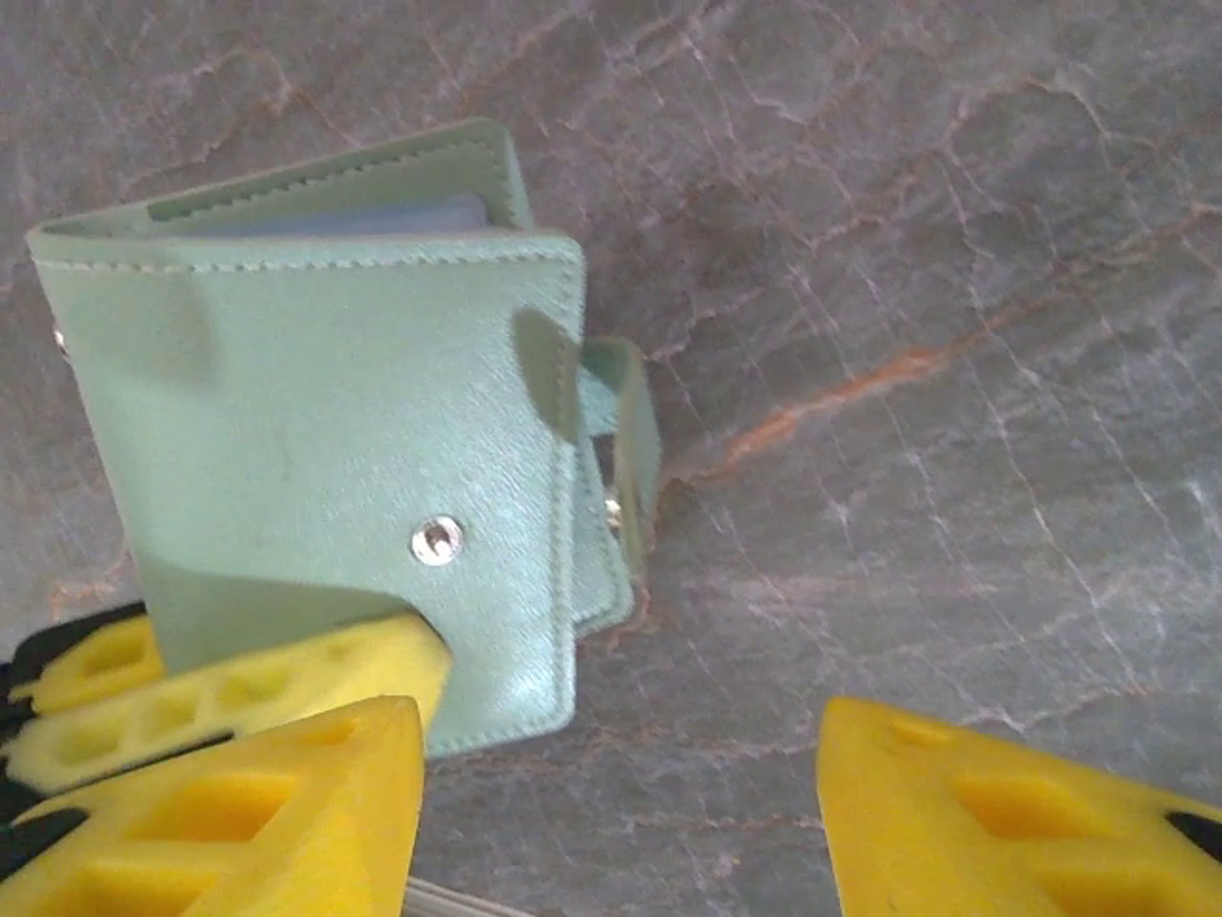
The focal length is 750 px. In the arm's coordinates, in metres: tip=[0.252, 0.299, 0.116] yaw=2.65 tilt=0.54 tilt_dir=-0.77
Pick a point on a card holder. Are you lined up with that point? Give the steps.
Card holder: at (325, 440)
Spot straight below the gripper: (831, 491)
Offset right in the picture ≈ -0.058 m
Offset up in the picture ≈ 0.028 m
Picture right, in the arm's axes = (cos(yaw), sin(yaw)) = (cos(2.65), sin(2.65)) = (-0.882, 0.472)
Picture up, in the arm's axes = (-sin(yaw), cos(yaw)) = (-0.472, -0.882)
Move = offset right × picture right + offset up × picture up = -0.058 × (-0.882, 0.472) + 0.028 × (-0.472, -0.882) = (0.038, -0.052) m
Target = tip + move = (0.252, 0.299) + (0.038, -0.052) = (0.290, 0.247) m
Distance to move = √(0.038² + (-0.052)²) = 0.064 m
Lined up (within 0.02 m)? 0.064 ≥ 0.02, so no
